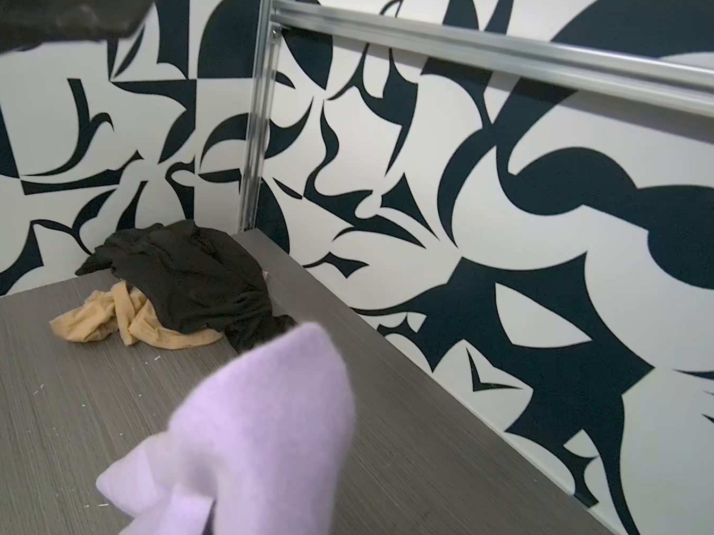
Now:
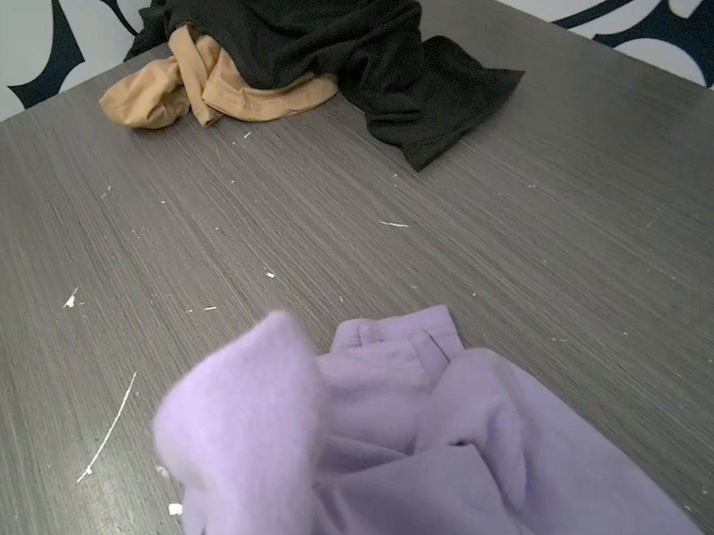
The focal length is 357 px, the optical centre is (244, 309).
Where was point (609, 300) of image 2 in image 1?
[361, 517]
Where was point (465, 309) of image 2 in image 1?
hidden
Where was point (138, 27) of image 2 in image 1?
[92, 249]
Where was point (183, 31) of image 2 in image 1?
[122, 284]
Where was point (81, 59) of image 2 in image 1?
[40, 264]
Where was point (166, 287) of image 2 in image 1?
[71, 483]
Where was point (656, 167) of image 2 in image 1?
[396, 424]
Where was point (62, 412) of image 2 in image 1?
out of view
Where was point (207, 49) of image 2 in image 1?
[137, 298]
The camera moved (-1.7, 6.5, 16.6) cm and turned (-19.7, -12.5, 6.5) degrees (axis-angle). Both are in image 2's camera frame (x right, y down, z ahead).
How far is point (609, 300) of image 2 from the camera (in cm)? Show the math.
Same point in image 1: (361, 517)
Lens distortion: small, but non-square pixels can throw off triangulation
Depth by eye ≈ 25.6 cm
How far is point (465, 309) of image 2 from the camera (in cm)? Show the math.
Same point in image 1: hidden, so can't triangulate
Depth by eye ≈ 26.7 cm
